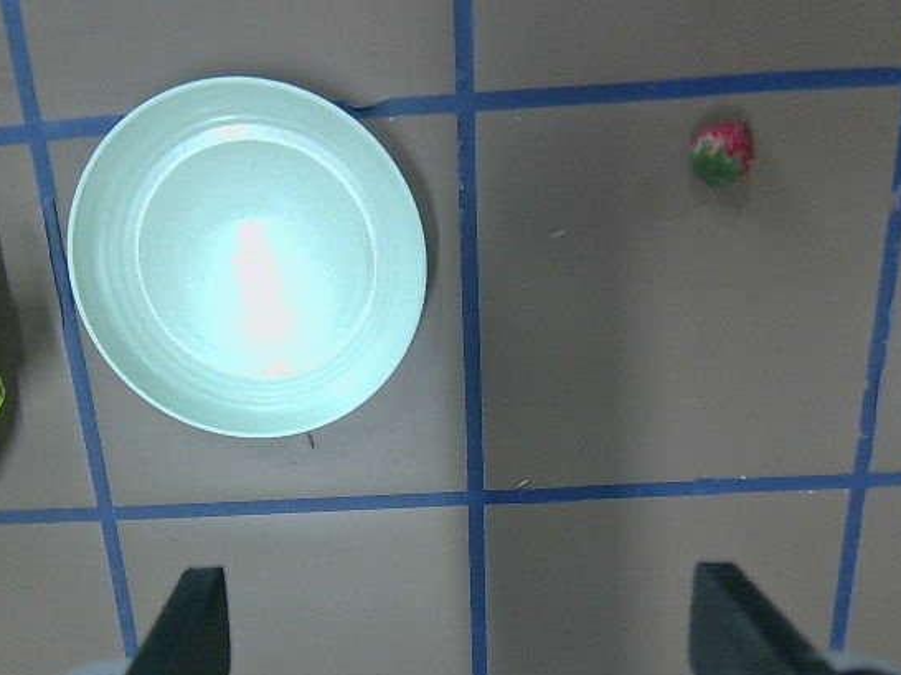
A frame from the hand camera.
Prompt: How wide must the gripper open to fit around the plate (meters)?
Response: 0.196 m

